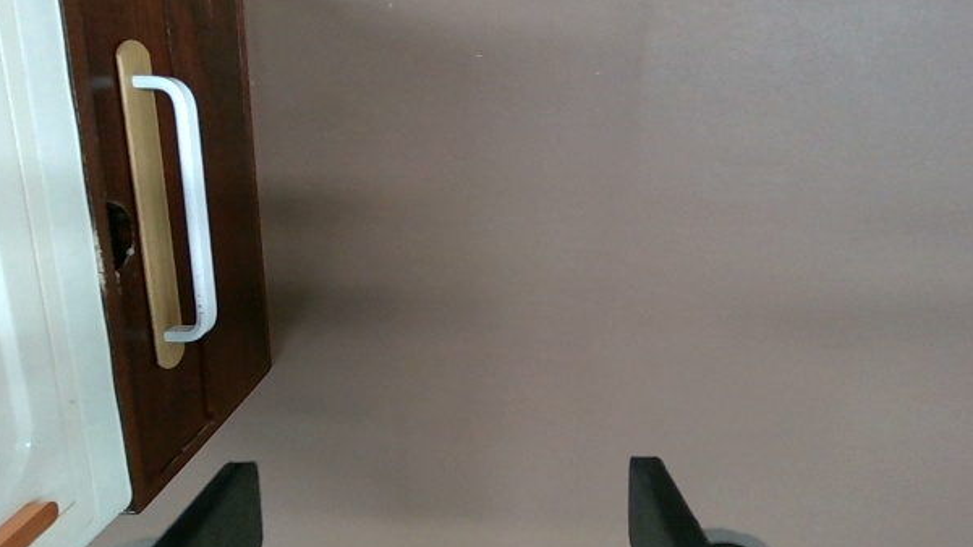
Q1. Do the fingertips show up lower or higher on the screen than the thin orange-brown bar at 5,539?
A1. higher

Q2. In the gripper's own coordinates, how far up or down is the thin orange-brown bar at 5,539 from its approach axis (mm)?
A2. 105 millimetres down

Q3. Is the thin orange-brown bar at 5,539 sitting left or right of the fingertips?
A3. left

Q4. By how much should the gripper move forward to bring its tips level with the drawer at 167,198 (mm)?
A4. 246 millimetres

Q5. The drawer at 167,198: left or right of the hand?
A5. left

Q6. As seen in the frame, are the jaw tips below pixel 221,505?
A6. no

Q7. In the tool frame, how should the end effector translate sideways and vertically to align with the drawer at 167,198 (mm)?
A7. 191 millimetres left, 38 millimetres up

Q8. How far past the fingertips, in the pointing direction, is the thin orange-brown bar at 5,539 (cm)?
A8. 11.0 centimetres

